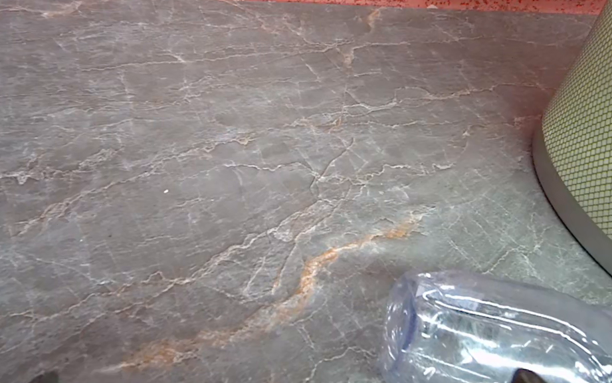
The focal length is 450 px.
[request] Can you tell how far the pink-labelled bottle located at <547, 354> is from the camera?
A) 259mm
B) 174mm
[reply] B) 174mm
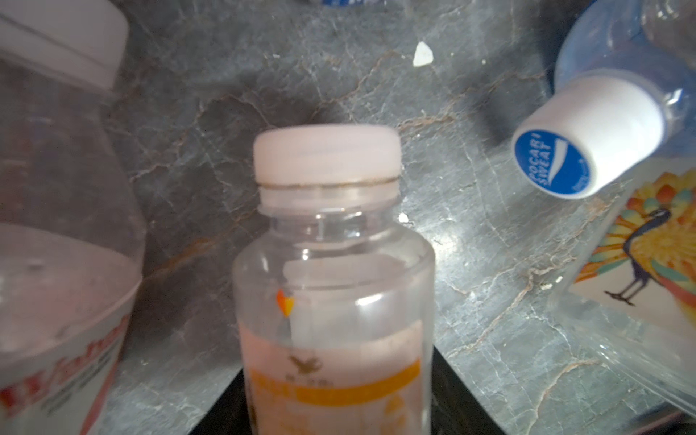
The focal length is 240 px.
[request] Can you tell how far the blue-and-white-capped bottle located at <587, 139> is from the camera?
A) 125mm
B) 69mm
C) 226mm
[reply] B) 69mm
